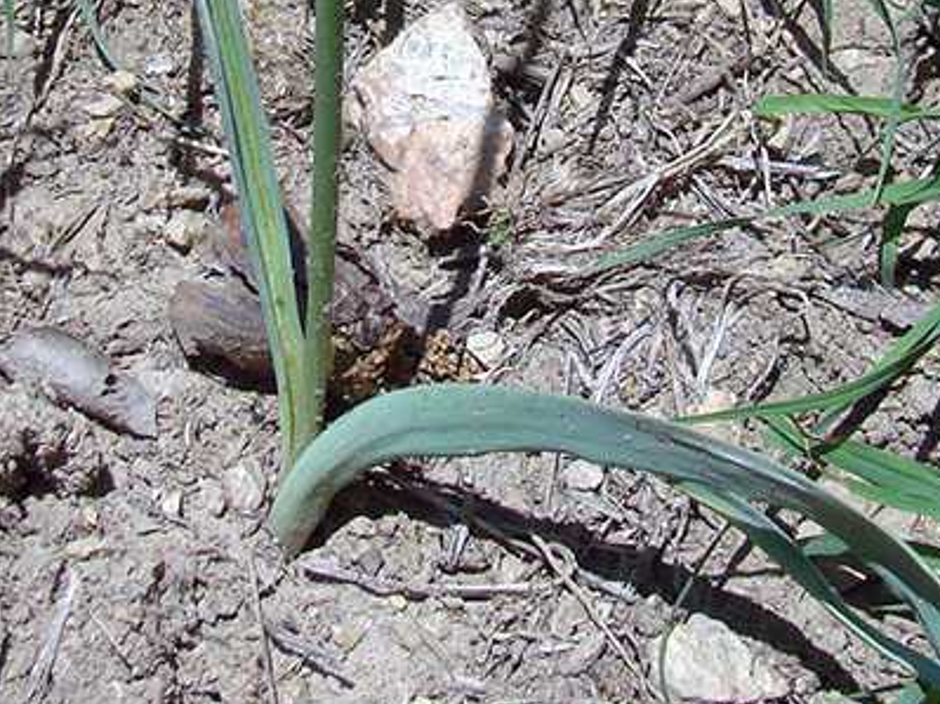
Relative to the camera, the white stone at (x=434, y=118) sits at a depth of 39.7 centimetres.
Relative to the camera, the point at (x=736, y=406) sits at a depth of 38.6 centimetres.
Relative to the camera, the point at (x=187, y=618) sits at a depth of 35.3 centimetres.
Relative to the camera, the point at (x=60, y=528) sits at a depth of 35.9 centimetres.
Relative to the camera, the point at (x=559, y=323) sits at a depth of 39.2 centimetres.
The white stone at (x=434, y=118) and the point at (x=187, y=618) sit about 10.7 centimetres from each other.
